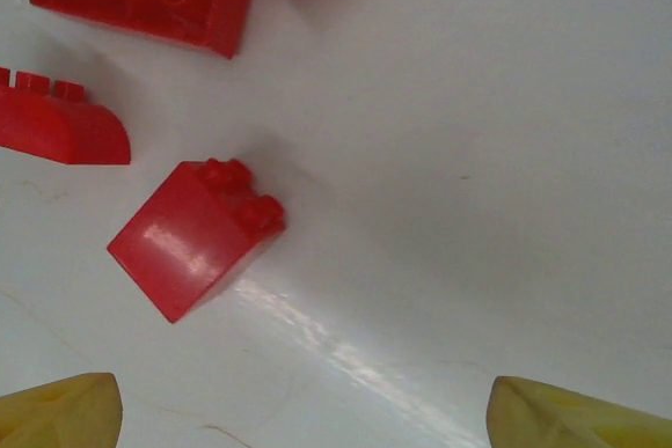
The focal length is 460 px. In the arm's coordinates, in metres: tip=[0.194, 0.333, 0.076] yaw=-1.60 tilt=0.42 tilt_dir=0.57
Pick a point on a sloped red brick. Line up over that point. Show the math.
Sloped red brick: at (195, 236)
Where the gripper would land: (348, 312)
Gap right in the image ≈ -0.040 m
Gap up in the image ≈ 0.029 m
Image right, in the arm's axes = (cos(yaw), sin(yaw)) = (cos(-1.60), sin(-1.60)) = (-0.029, -1.000)
Image up, in the arm's axes = (-sin(yaw), cos(yaw)) = (1.000, -0.029)
Move = gap right × image right + gap up × image up = -0.040 × (-0.029, -1.000) + 0.029 × (1.000, -0.029) = (0.030, 0.039) m
New position = tip + move = (0.194, 0.333) + (0.030, 0.039) = (0.224, 0.372) m
Distance to move = √(0.030² + 0.039²) = 0.049 m
Lined up to begin with (within 0.02 m)? 0.049 ≥ 0.02, so no
